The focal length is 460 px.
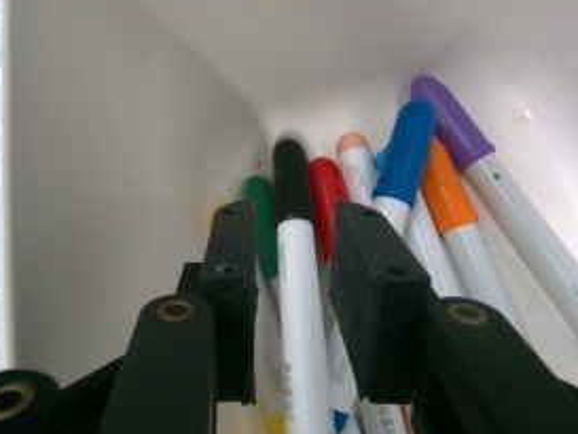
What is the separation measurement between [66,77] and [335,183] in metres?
0.126

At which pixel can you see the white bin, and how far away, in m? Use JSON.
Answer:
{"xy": [119, 109], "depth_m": 0.118}

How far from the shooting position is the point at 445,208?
19.5cm

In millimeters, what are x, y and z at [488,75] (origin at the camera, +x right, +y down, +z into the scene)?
(89, -64, 212)

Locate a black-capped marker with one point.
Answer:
(299,299)

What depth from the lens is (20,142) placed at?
75 millimetres

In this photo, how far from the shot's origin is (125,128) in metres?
0.120

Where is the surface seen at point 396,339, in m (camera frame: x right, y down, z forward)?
(0.017, 0.020, 0.076)

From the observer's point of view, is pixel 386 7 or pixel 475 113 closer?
pixel 386 7

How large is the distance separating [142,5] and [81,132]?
5.3 cm

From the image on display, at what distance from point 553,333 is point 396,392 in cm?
14.5

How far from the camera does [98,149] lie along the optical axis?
10.4cm

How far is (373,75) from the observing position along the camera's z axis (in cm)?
20.5

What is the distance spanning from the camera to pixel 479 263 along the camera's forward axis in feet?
0.625

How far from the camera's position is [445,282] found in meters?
0.185

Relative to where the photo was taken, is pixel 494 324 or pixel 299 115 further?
pixel 299 115

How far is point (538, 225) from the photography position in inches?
7.75

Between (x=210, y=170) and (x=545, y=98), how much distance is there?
15.1cm

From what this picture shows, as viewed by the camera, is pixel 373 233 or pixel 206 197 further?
pixel 206 197
